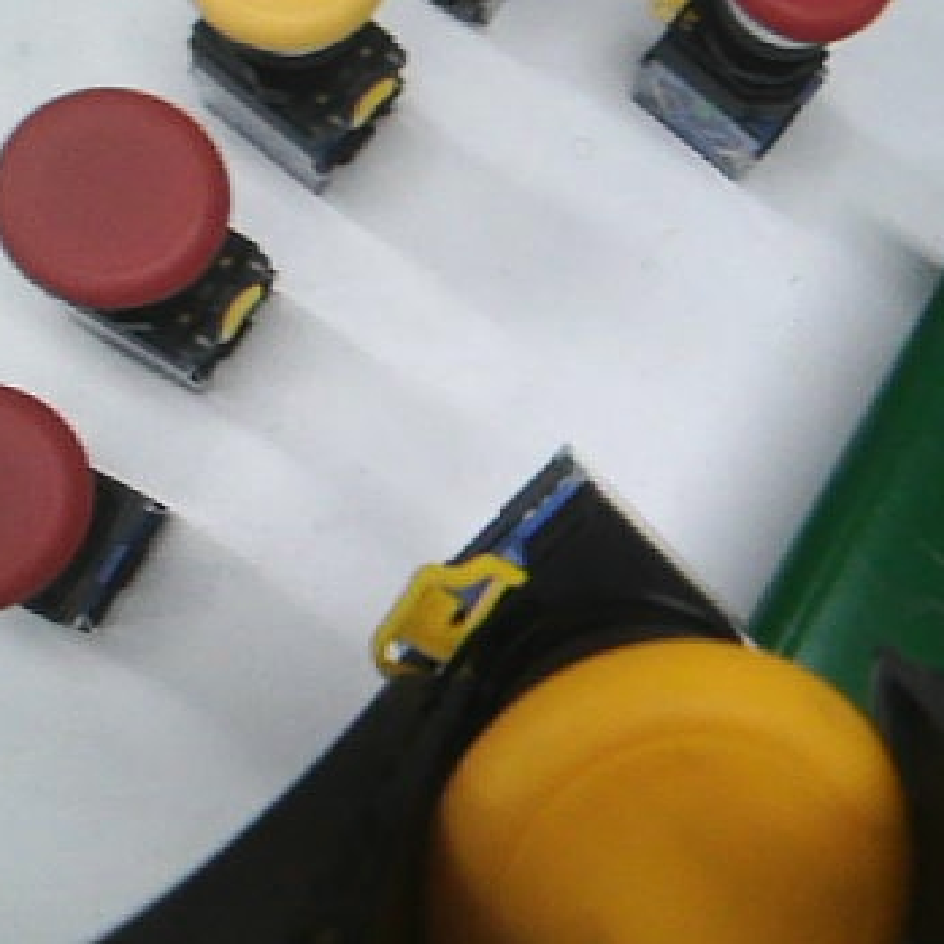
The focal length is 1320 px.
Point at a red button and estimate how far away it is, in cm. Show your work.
Position in the image: (106, 185)
Edges: (109, 90), (109, 309)
Span in pixels = 309 − 90 = 219 px
True span ≈ 3.8 cm
Distance from the camera = focal length × true span ÷ span in pixels = 1320 × 3.8 ÷ 219 = 22.9 cm
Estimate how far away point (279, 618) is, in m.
0.293
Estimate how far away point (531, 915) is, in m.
0.098
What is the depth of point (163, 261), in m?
0.225
